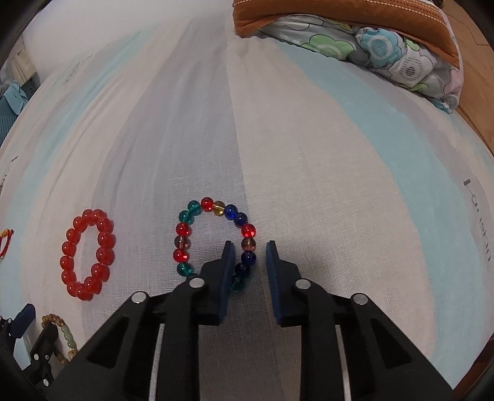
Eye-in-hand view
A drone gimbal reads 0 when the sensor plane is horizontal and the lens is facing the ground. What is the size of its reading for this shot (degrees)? 30 deg
